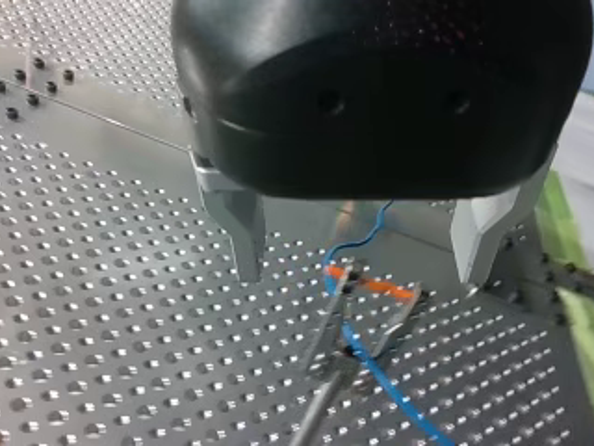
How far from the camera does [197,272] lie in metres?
0.41

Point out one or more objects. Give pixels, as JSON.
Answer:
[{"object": "orange-tabbed fork clip", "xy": [372, 285]}]

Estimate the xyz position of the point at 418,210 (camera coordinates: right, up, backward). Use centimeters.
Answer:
(12.2, 1.2, -56.2)

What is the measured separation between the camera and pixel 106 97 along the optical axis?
55.1cm

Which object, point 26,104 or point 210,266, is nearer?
point 210,266

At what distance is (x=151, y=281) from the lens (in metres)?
0.39

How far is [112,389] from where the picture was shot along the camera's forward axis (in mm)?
320

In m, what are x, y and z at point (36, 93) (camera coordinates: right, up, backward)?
(-0.233, 0.115, -0.520)

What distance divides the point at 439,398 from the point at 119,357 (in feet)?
0.69

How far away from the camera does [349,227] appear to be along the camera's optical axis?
0.51 metres

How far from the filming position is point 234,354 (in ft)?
1.19

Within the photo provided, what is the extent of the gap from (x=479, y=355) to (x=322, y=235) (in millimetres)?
161

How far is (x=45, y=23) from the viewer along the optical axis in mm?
626

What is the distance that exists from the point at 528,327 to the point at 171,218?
1.010 feet

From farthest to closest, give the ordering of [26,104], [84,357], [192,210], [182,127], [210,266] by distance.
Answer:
[182,127] > [26,104] > [192,210] > [210,266] > [84,357]

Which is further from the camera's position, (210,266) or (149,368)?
(210,266)

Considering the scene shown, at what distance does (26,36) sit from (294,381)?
463mm

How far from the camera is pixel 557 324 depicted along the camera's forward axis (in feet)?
1.59
